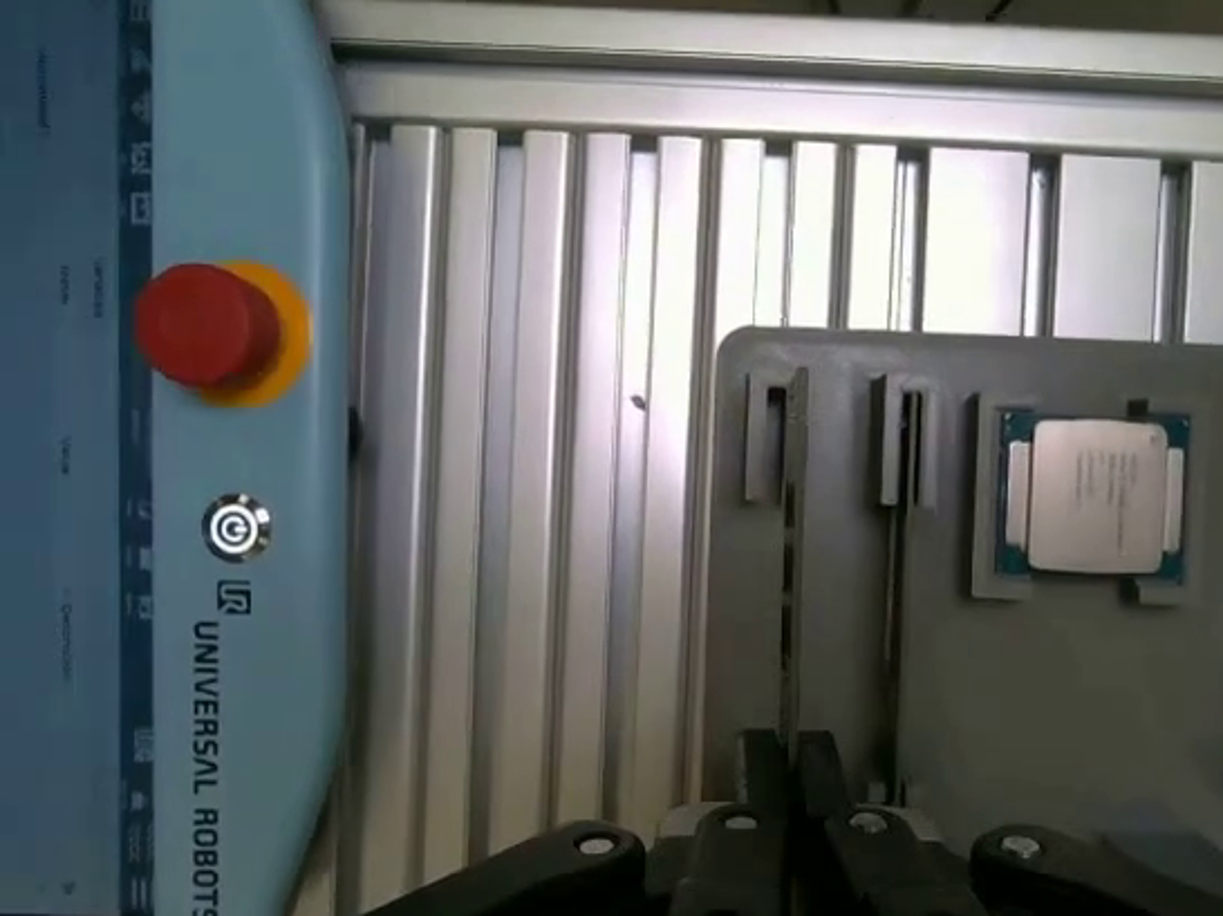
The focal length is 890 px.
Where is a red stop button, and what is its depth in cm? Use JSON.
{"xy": [207, 328], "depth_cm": 20.3}
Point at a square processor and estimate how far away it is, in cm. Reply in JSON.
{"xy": [1091, 489], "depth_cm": 24.2}
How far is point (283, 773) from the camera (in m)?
0.226
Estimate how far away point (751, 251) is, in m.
0.265
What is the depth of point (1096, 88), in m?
0.266
